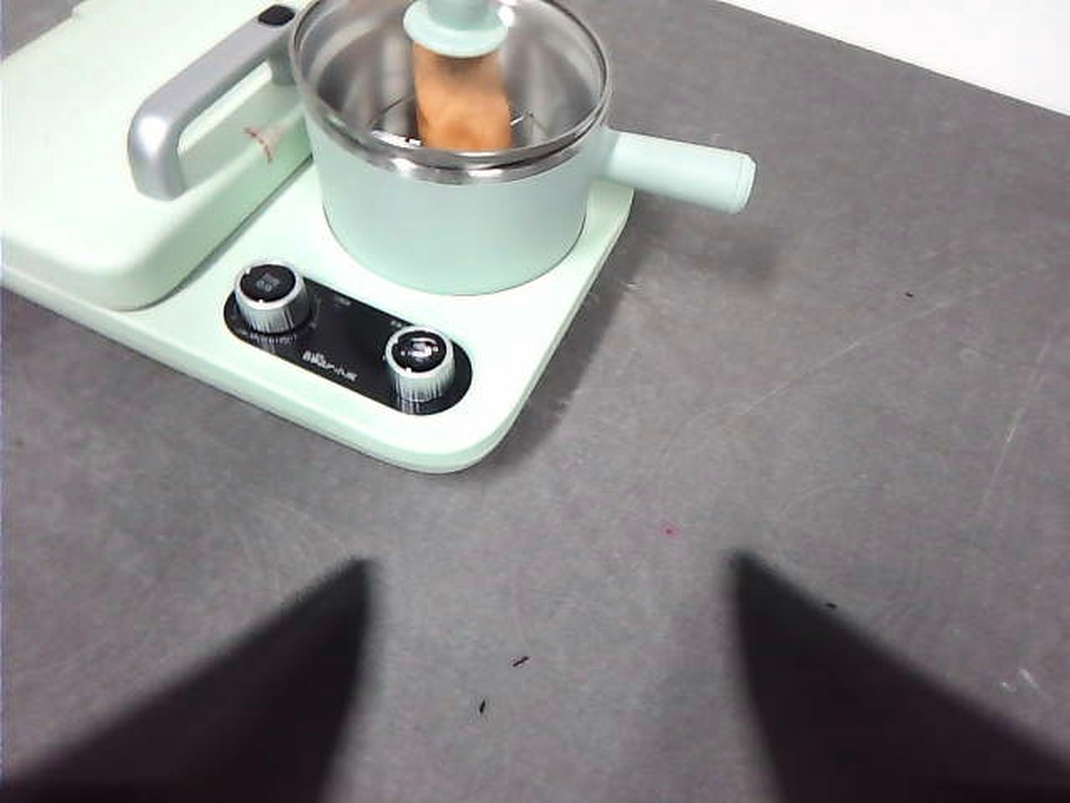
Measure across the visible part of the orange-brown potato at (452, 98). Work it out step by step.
Actual span ≈ 4.7 cm
Edge pixels: (416, 101), (508, 94)
Apparent span = √((508 − 416)² + (101 − 94)²) = 92 px
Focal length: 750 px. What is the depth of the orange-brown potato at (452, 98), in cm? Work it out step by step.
Distance = focal length × actual span ÷ apparent span = 750 × 4.7 ÷ 92 = 38.3 cm
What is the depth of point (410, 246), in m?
0.38
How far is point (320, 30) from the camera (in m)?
0.39
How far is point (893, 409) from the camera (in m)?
0.47
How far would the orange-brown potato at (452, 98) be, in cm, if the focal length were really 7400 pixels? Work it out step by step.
Distance = focal length × actual span ÷ apparent span = 7400 × 4.7 ÷ 92 = 378.0 cm
